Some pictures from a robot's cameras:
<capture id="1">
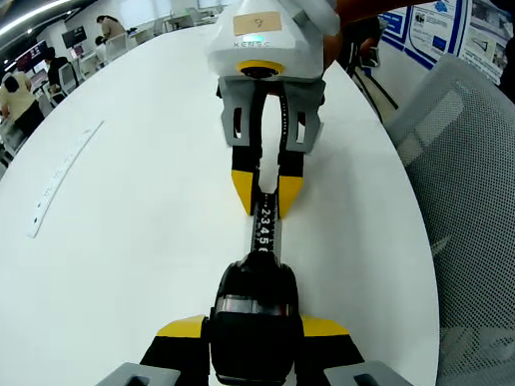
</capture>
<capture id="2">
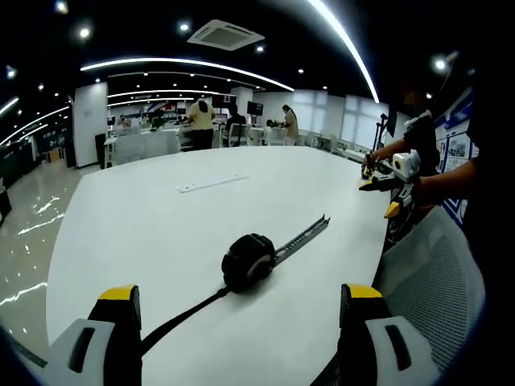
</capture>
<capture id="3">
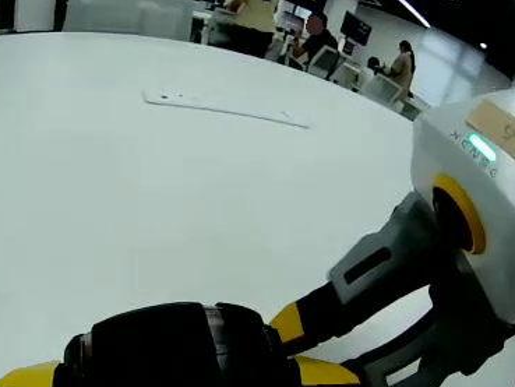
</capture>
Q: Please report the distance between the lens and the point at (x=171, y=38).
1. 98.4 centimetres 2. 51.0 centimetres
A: 1
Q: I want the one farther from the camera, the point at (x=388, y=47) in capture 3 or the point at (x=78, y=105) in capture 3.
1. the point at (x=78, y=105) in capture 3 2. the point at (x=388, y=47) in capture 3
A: 2
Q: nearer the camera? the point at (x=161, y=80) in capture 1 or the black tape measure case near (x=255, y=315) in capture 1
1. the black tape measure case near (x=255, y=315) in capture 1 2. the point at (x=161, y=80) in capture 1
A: 1
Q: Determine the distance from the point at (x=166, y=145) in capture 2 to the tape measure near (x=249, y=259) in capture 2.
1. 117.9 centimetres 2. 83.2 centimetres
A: 1
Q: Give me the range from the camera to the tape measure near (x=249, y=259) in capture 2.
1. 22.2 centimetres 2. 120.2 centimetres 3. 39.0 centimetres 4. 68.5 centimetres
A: 1
